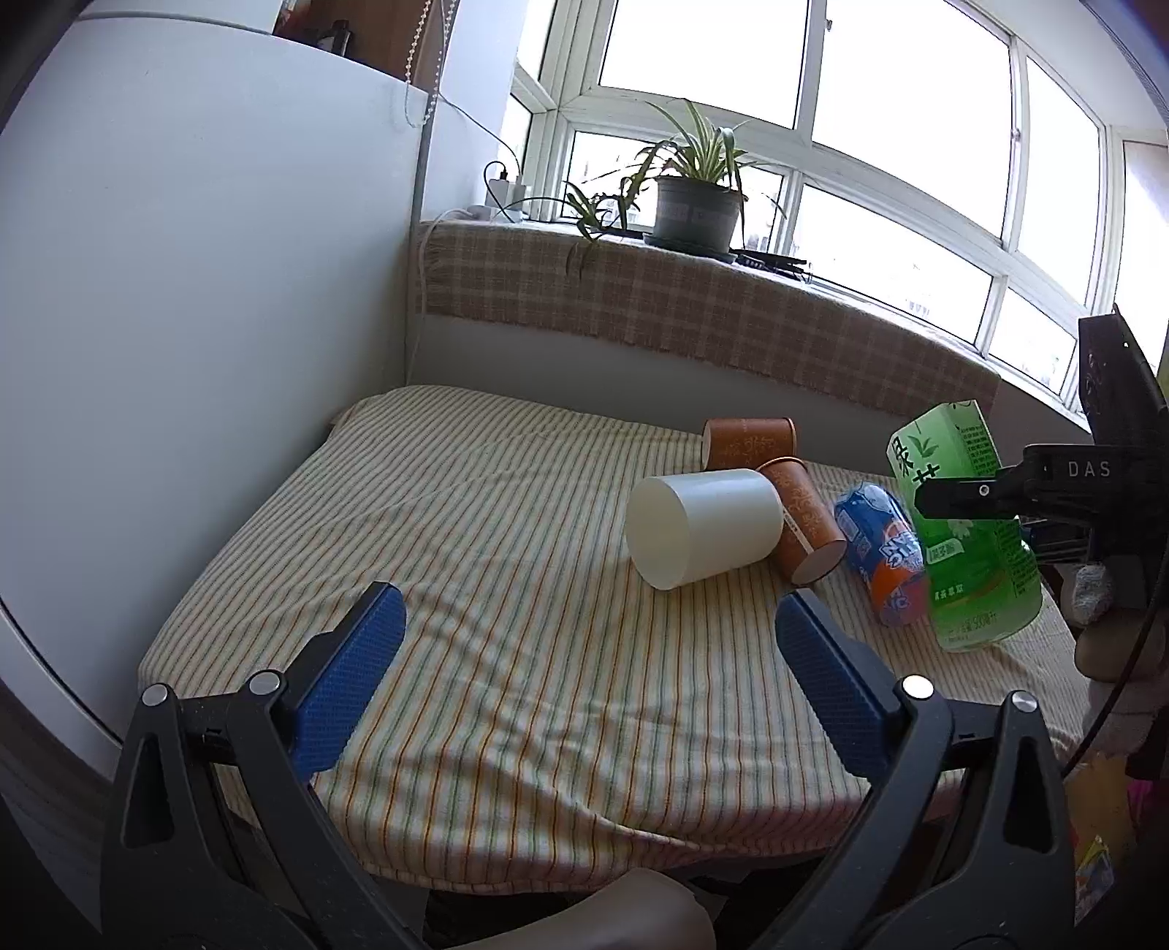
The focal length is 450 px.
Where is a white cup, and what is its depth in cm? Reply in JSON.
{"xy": [695, 525], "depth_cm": 25.5}
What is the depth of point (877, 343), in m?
0.519
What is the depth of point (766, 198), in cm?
109.0
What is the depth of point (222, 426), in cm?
28.7
